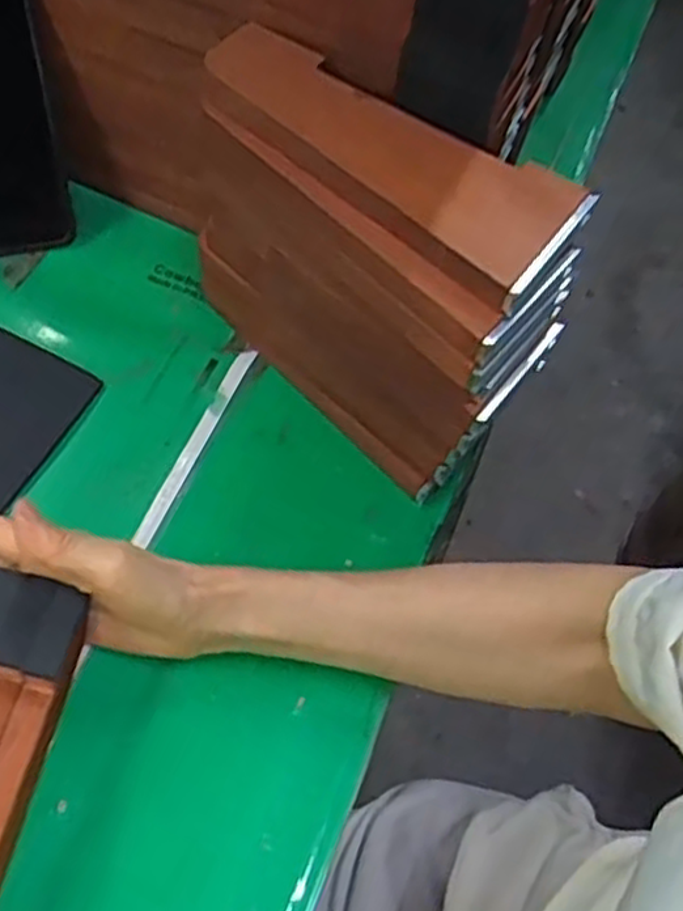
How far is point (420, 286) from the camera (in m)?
0.43
